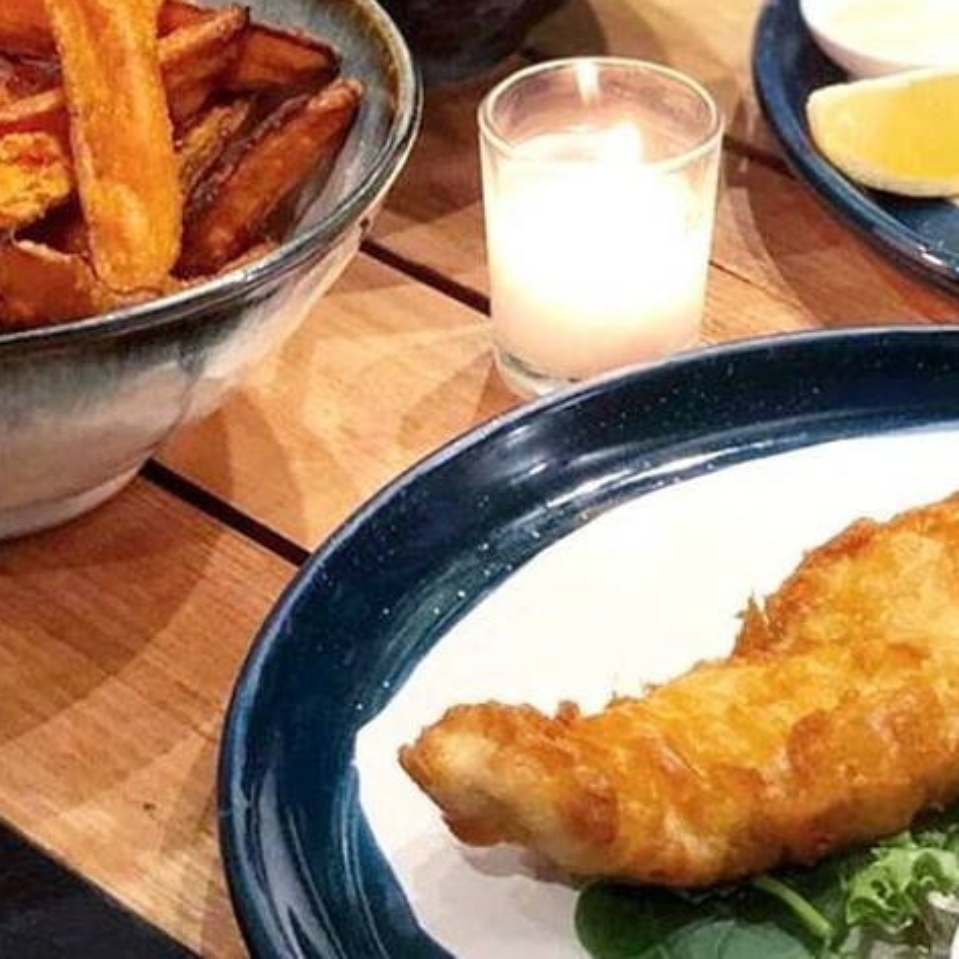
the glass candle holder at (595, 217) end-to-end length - 70 mm
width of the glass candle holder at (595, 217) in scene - 50 mm
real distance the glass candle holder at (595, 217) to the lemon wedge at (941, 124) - 107 mm
